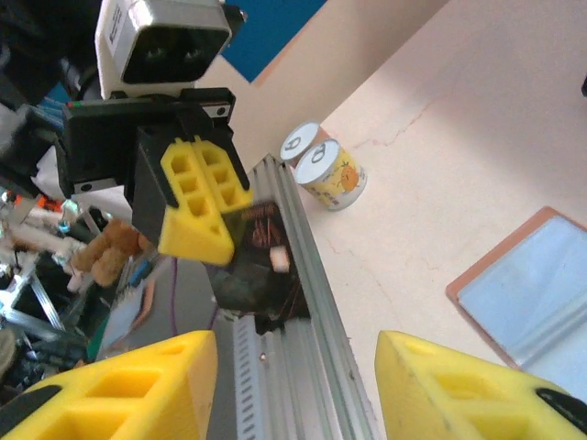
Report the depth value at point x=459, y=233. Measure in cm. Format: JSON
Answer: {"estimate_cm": 33.2}
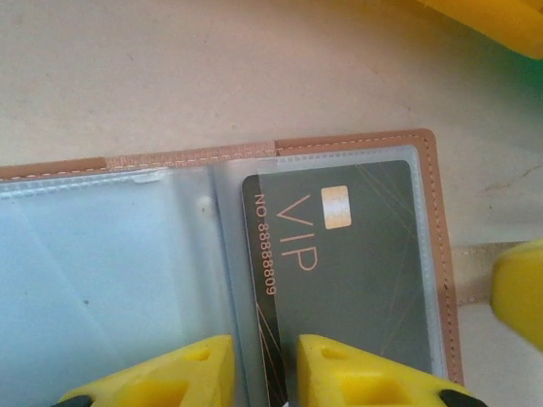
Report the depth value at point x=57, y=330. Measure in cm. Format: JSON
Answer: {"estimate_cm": 8.3}
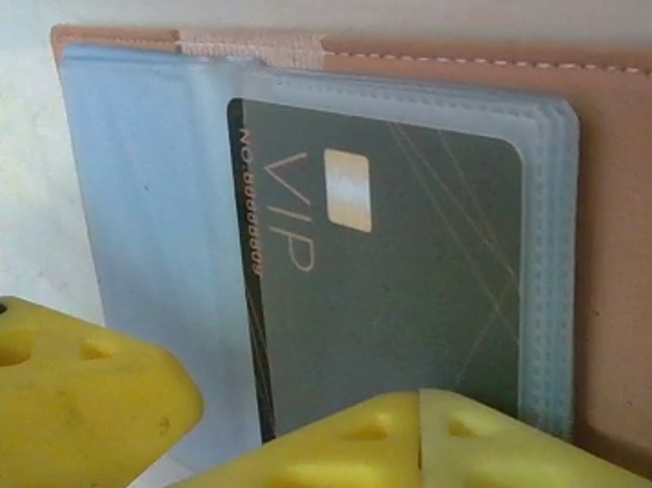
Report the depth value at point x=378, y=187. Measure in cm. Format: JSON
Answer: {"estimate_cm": 9.9}
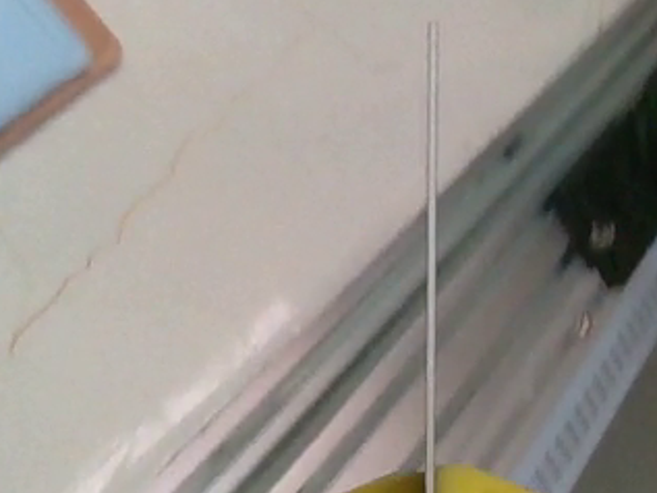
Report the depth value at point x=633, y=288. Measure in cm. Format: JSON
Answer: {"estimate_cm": 45.5}
